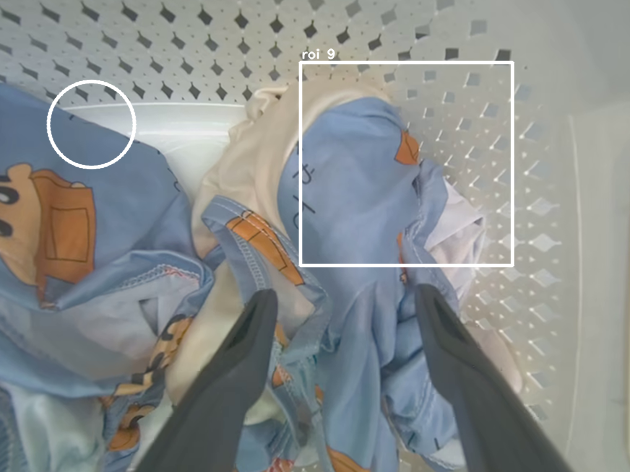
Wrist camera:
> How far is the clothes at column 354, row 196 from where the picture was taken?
12.0 cm
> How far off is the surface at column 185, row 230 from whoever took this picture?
15.5 cm
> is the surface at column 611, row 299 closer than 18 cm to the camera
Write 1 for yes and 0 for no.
1
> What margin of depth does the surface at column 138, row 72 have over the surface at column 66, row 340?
3.6 cm
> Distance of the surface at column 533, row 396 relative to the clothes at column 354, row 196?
9.3 cm
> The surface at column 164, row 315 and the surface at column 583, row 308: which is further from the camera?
The surface at column 164, row 315
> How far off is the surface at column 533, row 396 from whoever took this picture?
11.8 cm
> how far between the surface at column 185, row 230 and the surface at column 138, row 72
6.5 cm
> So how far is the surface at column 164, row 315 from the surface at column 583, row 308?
13.9 cm
